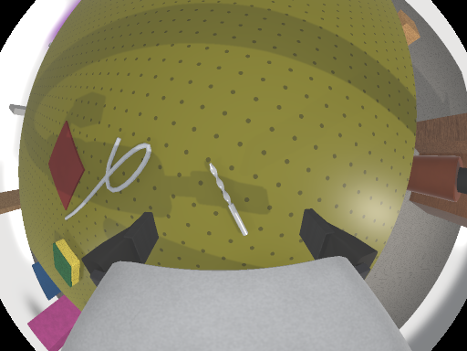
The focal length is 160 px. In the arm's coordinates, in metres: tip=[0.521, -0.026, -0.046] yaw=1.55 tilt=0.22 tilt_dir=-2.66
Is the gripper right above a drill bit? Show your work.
Drill bit: at (228, 200)
Going straight down, the gripper lands at: (232, 214)
Error right in the image ~ -0.003 m
Error up in the image ~ 0.011 m
Image right, in the arm's axes = (cos(yaw), sin(yaw)) = (cos(1.55), sin(1.55)) = (0.021, 1.000)
Image up, in the arm's axes = (-sin(yaw), cos(yaw)) = (-1.000, 0.021)
Move = error right * image right + error up * image up = -0.003 * (0.021, 1.000) + 0.011 * (-1.000, 0.021) = (-0.011, -0.003) m
New position = tip + move = (0.521, -0.026) + (-0.011, -0.003) = (0.510, -0.029) m
Length of the move = sqrt((-0.011)**2 + (-0.003)**2) = 0.011 m
Lined up (within 0.02 m)? 0.011 < 0.02, so yes
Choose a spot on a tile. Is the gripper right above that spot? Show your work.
Tile: at (66, 165)
Going straight down, the gripper lands at: (232, 214)
Error right in the image ~ -0.243 m
Error up in the image ~ 0.047 m
Image right, in the arm's axes = (cos(yaw), sin(yaw)) = (cos(1.55), sin(1.55)) = (0.021, 1.000)
Image up, in the arm's axes = (-sin(yaw), cos(yaw)) = (-1.000, 0.021)
Move = error right * image right + error up * image up = -0.243 * (0.021, 1.000) + 0.047 * (-1.000, 0.021) = (-0.052, -0.242) m
New position = tip + move = (0.521, -0.026) + (-0.052, -0.242) = (0.469, -0.268) m
Length of the move = sqrt((-0.052)**2 + (-0.242)**2) = 0.248 m
Lined up (within 0.02 m)? 0.248 >= 0.02, so no
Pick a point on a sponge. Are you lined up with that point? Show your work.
Sponge: at (70, 260)
Going straight down, the gripper lands at: (232, 214)
Error right in the image ~ -0.277 m
Error up in the image ~ -0.110 m
Image right, in the arm's axes = (cos(yaw), sin(yaw)) = (cos(1.55), sin(1.55)) = (0.021, 1.000)
Image up, in the arm's axes = (-sin(yaw), cos(yaw)) = (-1.000, 0.021)
Move = error right * image right + error up * image up = -0.277 * (0.021, 1.000) + (-0.110) * (-1.000, 0.021) = (0.104, -0.279) m
New position = tip + move = (0.521, -0.026) + (0.104, -0.279) = (0.625, -0.305) m
Length of the move = sqrt(0.104**2 + (-0.279)**2) = 0.298 m
Lined up (within 0.02 m)? 0.298 >= 0.02, so no
